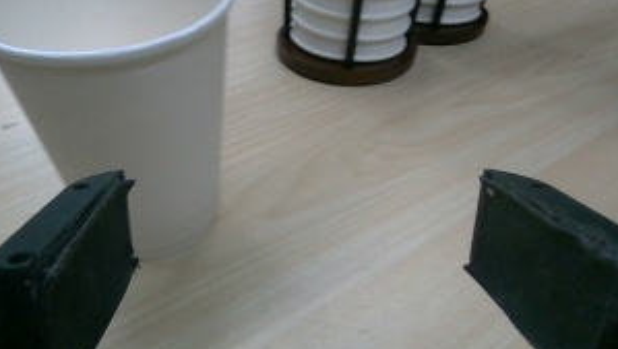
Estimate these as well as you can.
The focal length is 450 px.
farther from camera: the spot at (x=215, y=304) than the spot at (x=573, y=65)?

Nope.

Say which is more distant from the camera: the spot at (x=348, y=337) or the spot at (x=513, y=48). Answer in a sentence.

I think the spot at (x=513, y=48).

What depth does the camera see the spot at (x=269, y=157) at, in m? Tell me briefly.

Somewhere near 0.25 m.

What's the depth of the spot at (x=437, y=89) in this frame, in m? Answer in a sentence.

The spot at (x=437, y=89) sits about 0.32 m away.

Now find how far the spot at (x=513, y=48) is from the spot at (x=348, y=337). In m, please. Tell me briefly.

Straight line: 0.29 m.

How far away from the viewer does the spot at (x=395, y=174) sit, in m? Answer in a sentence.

The camera is 0.25 m from the spot at (x=395, y=174).

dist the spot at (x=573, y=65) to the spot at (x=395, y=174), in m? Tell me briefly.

Looks like 0.21 m.

